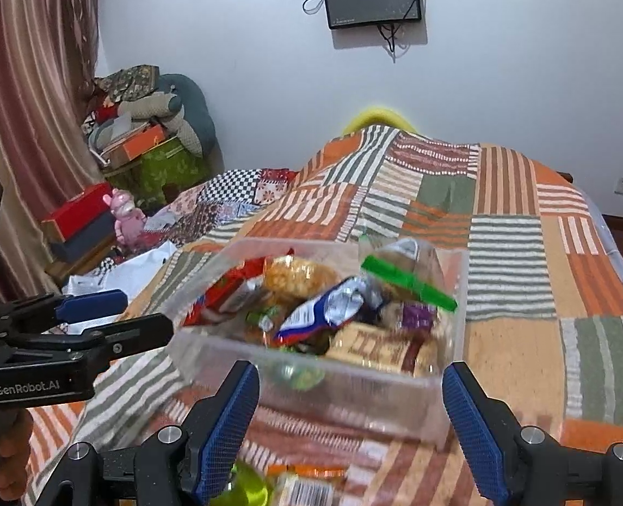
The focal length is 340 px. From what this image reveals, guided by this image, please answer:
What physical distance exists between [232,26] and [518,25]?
4.331 feet

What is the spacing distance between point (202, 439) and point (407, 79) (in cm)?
154.8

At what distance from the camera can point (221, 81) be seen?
1.589 m

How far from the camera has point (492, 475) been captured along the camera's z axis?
0.189 feet

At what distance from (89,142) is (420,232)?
6.237ft

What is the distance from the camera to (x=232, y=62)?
4.964 feet

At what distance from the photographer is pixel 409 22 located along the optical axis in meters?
1.124

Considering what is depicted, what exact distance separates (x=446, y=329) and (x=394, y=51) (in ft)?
4.684

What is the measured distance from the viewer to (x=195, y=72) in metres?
1.594

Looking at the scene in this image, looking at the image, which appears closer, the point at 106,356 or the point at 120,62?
the point at 106,356

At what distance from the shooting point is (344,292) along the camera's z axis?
274mm

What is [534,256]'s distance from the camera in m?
0.400

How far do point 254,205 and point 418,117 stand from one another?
86.6 cm

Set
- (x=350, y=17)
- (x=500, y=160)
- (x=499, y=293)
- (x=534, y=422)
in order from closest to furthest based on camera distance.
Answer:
1. (x=534, y=422)
2. (x=499, y=293)
3. (x=500, y=160)
4. (x=350, y=17)

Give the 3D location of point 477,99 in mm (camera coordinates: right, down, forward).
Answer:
(703, -700, 1244)

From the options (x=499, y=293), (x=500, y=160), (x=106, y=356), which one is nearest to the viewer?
(x=106, y=356)

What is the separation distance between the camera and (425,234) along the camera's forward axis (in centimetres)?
53.6

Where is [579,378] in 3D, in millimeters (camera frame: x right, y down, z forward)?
(209, 95, 189)

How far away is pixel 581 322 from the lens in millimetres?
241

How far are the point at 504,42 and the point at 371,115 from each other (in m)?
0.706

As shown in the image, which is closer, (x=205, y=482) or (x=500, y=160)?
(x=205, y=482)

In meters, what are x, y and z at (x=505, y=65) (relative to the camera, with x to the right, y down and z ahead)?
(0.788, -0.832, 1.101)

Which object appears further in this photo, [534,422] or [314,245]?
[314,245]
